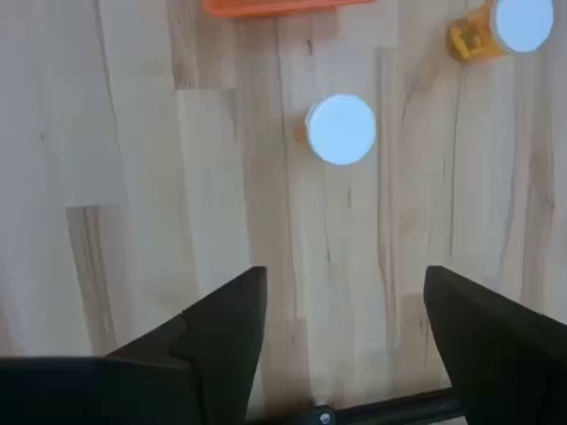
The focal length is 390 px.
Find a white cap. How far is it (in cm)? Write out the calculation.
Pixel: (341, 131)
Edge pixels: (336, 94), (346, 164)
Span in the image = sqrt((346 - 336)^2 + (164 - 94)^2) = 71 px
Real span: about 4.4 cm
Depth = focal length * real span / span in the image = 390 * 4.4 / 71 = 24.2 cm
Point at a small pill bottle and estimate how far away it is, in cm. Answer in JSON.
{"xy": [504, 28], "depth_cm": 25.4}
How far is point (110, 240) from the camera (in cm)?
29.0
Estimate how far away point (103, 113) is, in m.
0.272
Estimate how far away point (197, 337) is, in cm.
6.5
